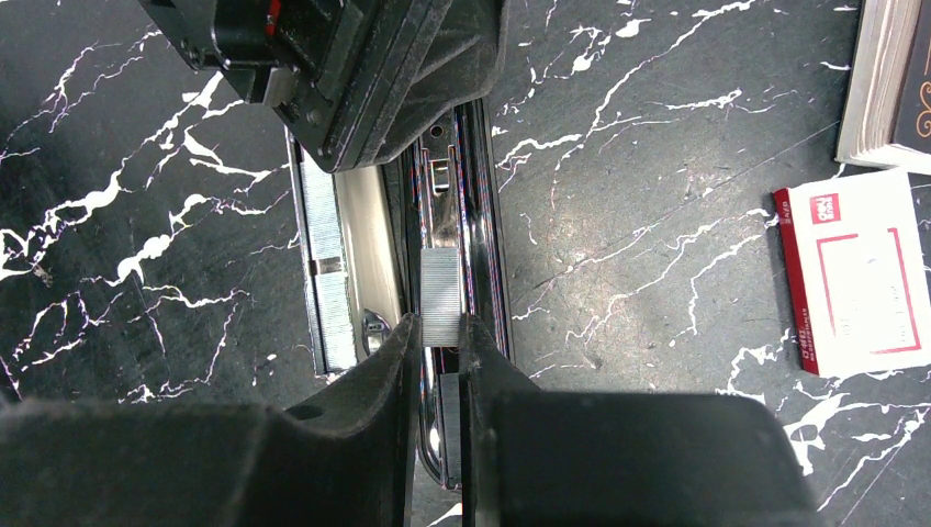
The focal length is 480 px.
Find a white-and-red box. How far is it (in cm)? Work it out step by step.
Position in the image: (848, 225)
Opposite edges: (841, 178), (872, 371)
Size in pixels = sqrt((872 - 841)^2 + (371 - 178)^2) = 195 px
Physical size ≈ 6.8 cm
Distance = focal length * physical size / size in pixels = 480 * 6.8 / 195 = 16.7 cm
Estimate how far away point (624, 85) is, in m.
0.183
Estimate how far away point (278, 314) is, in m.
0.198
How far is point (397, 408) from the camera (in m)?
0.086
